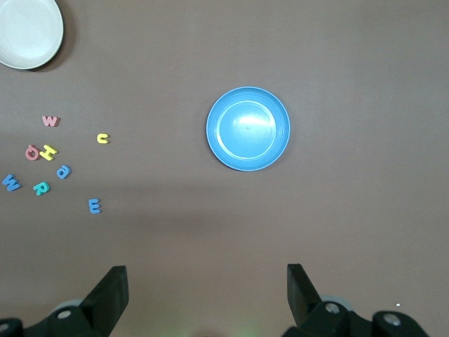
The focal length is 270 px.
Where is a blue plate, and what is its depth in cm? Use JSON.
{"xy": [248, 122], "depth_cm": 65.9}
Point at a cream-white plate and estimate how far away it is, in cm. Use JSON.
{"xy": [31, 27], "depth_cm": 64.2}
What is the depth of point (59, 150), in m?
0.677
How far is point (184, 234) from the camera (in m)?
0.693
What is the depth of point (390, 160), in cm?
66.5
